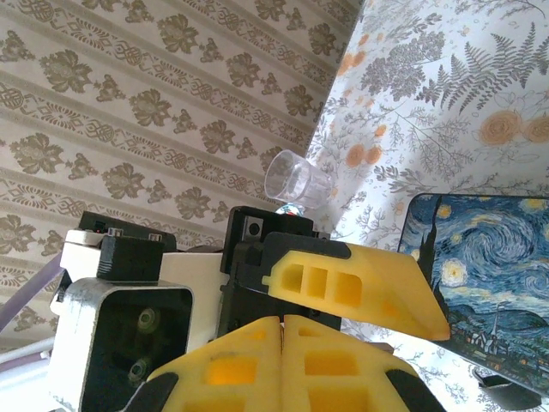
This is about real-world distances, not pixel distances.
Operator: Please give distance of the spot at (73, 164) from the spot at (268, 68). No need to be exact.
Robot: 41 cm
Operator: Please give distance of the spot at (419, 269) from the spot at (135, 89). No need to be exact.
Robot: 60 cm
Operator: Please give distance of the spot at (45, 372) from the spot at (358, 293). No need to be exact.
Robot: 29 cm
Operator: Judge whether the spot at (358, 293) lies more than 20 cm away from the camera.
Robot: No
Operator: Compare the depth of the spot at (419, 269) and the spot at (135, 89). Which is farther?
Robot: The spot at (135, 89)
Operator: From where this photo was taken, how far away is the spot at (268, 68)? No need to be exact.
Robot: 68 cm
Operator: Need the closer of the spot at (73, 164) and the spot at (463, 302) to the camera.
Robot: The spot at (463, 302)
